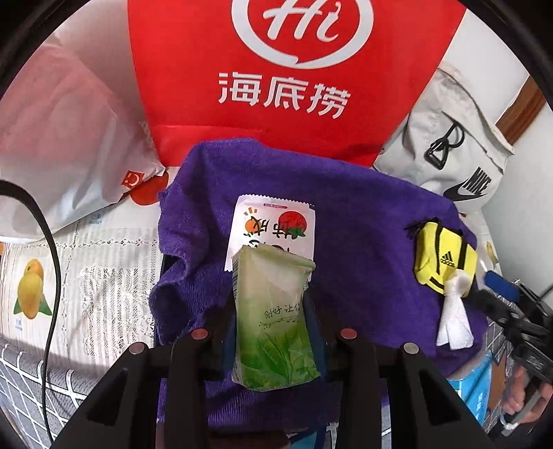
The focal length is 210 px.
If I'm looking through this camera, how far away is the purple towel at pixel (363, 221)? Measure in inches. The depth is 7.8 in.
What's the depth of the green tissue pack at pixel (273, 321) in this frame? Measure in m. That's 0.097 m.
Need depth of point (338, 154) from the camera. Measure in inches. That's 7.2 in.
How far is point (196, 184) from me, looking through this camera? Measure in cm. 15.4 cm.
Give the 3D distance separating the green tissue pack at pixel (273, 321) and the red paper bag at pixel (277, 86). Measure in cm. Around 14.9 cm, point to point.
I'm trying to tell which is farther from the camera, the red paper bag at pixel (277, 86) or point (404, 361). The red paper bag at pixel (277, 86), it's more distant.
